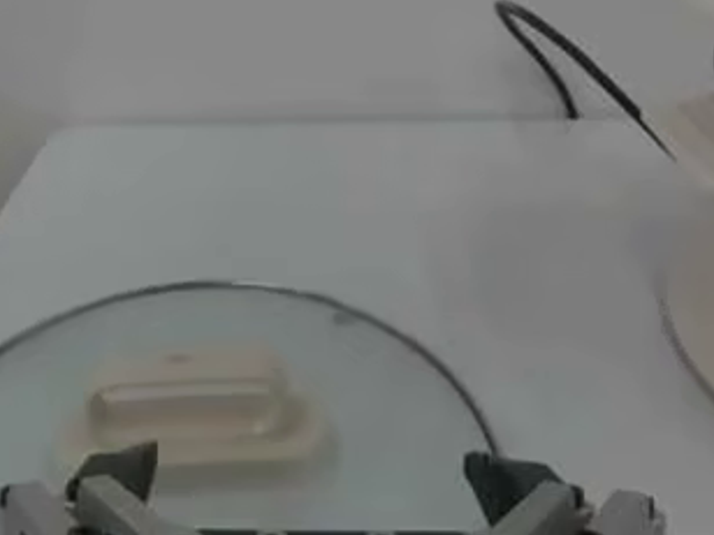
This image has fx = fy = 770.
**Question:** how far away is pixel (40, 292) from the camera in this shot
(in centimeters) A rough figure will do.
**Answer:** 45 centimeters

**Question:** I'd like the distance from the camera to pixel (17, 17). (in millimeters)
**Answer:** 585 millimeters

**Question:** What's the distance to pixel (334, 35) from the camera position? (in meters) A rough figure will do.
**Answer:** 0.62 meters

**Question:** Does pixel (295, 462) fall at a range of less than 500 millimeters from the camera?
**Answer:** Yes

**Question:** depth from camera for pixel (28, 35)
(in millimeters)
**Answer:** 594 millimeters

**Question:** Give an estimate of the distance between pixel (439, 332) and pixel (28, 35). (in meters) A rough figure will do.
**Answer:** 0.41 meters

